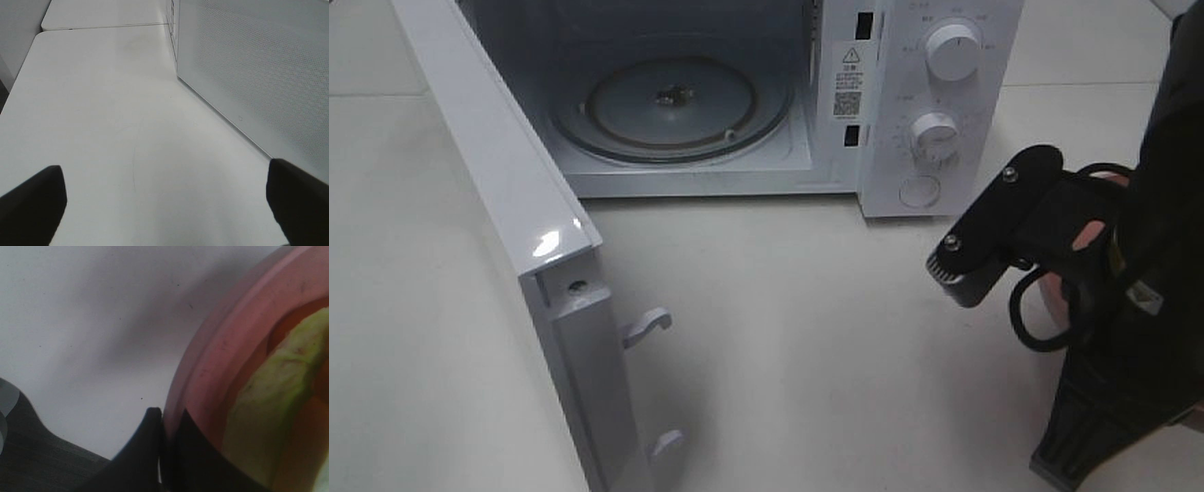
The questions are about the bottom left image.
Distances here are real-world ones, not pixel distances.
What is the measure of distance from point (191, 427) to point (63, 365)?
147 mm

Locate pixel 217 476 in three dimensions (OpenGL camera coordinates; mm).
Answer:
(14, -30, -66)

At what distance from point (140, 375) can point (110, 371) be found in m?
0.03

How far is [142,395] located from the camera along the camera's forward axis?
242 millimetres

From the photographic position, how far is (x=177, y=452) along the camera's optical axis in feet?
0.28

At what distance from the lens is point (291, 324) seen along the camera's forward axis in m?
0.12

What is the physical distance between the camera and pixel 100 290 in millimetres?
198

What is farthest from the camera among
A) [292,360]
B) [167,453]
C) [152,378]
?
[152,378]

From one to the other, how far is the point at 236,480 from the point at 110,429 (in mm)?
194

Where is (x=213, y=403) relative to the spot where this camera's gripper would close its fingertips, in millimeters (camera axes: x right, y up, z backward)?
(24, 9, -9)

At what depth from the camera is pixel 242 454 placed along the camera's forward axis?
12.7cm

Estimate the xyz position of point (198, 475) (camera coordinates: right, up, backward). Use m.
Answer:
(0.009, -0.030, -0.066)

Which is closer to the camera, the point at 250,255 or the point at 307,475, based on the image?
the point at 307,475

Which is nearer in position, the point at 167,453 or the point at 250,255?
the point at 167,453

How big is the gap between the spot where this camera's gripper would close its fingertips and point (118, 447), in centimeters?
15.0

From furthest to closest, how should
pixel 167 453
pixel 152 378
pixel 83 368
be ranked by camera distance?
pixel 152 378 > pixel 83 368 > pixel 167 453

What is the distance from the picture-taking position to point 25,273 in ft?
0.58

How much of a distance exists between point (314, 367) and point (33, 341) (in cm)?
18.5

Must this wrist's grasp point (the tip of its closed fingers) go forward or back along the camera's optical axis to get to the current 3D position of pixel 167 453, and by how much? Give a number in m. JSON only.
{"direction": "back", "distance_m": 0.023}

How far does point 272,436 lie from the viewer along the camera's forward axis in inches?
4.84

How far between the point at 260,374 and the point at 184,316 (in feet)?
0.39

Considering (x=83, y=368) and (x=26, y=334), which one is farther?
(x=83, y=368)

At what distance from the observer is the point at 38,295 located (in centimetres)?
18.5

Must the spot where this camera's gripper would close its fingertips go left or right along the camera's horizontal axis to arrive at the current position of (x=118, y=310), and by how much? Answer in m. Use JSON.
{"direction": "left", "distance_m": 0.037}

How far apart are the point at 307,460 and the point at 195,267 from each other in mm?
165

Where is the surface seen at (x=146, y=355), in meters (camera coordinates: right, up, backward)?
(-0.016, 0.003, -0.229)

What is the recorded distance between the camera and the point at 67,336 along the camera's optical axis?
0.20 metres
